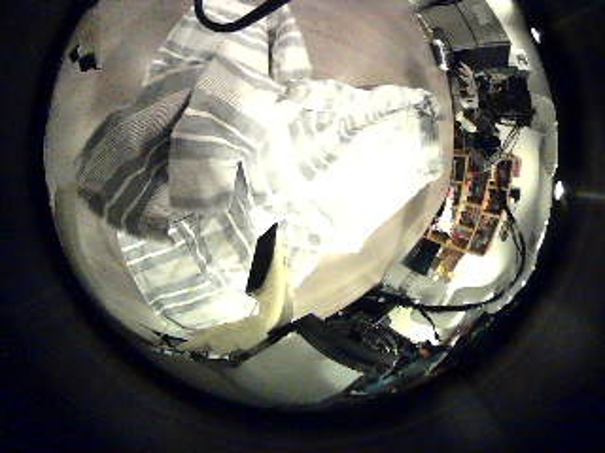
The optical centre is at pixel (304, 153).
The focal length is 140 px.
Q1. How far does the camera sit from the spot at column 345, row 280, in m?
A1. 0.223 meters, roughly.

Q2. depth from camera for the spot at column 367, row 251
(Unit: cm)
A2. Its depth is about 24.2 centimeters.

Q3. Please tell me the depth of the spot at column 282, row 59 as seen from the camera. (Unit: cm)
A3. Around 10.9 centimeters.

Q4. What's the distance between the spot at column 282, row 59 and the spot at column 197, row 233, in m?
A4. About 0.162 meters apart.

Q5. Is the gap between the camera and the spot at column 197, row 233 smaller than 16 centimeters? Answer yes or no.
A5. Yes.

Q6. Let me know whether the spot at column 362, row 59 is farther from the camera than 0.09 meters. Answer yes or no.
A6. Yes.

